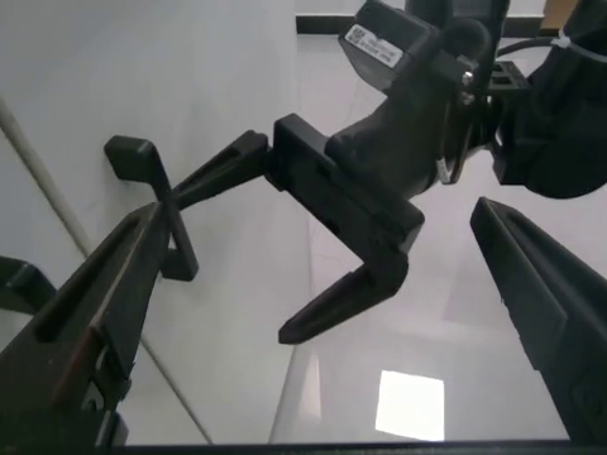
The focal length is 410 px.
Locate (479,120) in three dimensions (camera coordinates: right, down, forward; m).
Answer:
(0.107, -0.065, 0.255)

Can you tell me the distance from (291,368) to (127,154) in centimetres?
67.8

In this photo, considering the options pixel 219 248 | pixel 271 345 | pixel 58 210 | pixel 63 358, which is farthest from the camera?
pixel 271 345

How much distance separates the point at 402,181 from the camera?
0.817 ft

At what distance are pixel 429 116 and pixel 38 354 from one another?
219 mm

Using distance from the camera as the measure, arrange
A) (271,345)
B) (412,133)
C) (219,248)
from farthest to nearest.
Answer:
(271,345) > (219,248) > (412,133)

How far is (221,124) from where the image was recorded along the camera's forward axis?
0.330 metres

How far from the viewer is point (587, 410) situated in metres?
0.080

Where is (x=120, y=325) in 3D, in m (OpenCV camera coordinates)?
(-0.040, 0.022, 0.090)

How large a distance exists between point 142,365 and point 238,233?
0.168m

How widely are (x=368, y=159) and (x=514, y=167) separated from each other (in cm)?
10.8

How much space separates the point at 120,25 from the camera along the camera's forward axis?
20.3 centimetres

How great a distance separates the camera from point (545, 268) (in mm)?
94

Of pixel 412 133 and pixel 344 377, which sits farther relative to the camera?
pixel 344 377

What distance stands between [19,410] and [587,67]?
0.291 meters

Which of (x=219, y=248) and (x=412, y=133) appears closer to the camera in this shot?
(x=412, y=133)

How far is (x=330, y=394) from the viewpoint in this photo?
767mm

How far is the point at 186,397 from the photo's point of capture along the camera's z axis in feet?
1.087

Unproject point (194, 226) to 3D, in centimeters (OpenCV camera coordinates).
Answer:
(-8.2, 0.0, 30.6)

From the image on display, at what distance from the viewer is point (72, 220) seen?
0.614ft

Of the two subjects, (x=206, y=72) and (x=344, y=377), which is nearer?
(x=206, y=72)

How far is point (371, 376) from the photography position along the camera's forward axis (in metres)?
0.791

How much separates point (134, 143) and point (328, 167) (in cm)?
10.3
